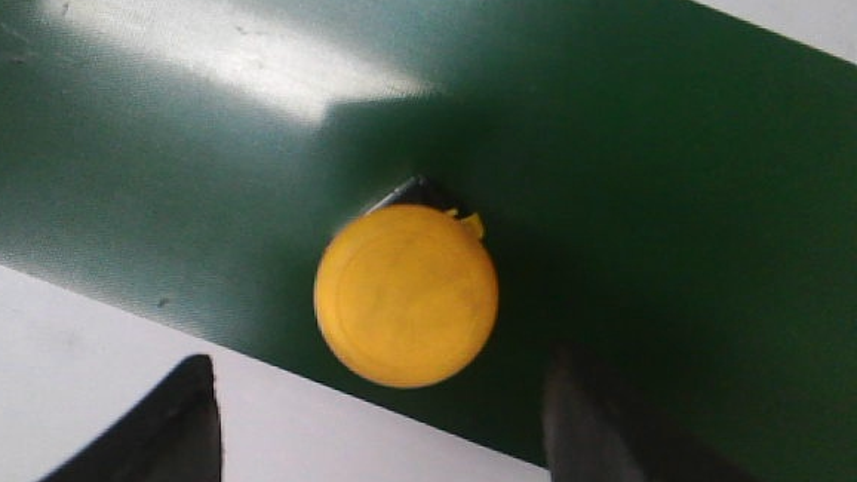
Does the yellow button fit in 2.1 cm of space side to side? nope
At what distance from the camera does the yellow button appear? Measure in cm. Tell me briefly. From the lens, the yellow button is about 14.7 cm away.
